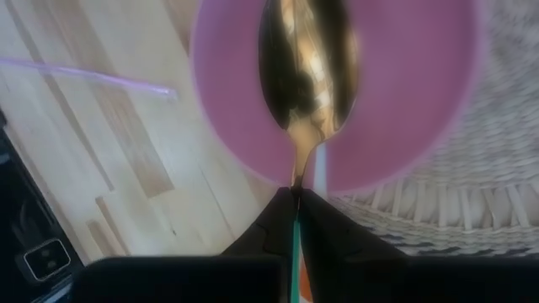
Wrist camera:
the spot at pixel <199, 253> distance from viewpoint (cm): 31
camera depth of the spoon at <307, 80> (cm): 10
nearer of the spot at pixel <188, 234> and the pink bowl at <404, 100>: pink bowl at <404, 100>
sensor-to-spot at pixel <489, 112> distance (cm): 18
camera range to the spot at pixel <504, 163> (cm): 19
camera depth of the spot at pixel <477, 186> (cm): 19
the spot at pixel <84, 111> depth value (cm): 32
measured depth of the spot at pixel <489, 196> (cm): 19
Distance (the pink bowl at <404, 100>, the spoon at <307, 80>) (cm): 9
